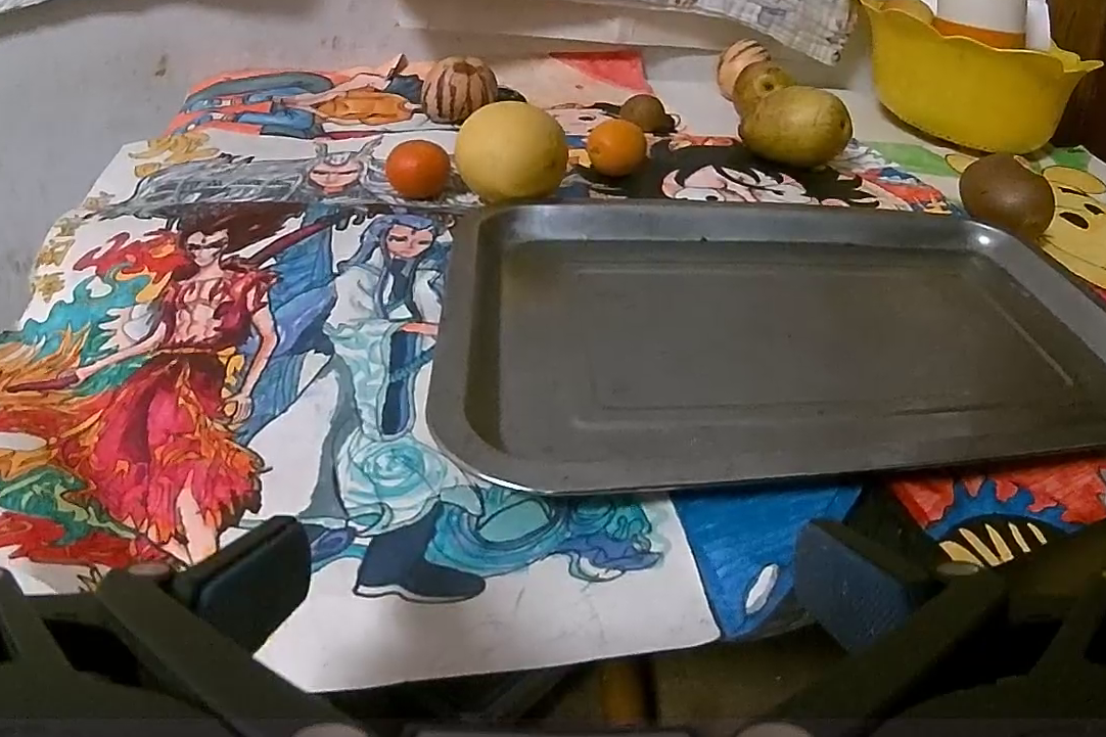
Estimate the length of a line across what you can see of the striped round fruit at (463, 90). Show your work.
True size ≈ 5.1 cm
Edges: (423, 90), (498, 90)
Size in pixels = 498 - 423 = 75 px
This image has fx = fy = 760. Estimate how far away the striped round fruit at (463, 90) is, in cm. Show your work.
Depth = focal length × true size / size in pixels = 760 × 5.1 / 75 = 51.7 cm
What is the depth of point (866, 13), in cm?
61.1
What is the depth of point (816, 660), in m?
0.174
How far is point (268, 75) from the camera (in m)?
0.557
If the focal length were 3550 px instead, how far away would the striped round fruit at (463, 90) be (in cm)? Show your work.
Depth = focal length × true size / size in pixels = 3550 × 5.1 / 75 = 241.4 cm
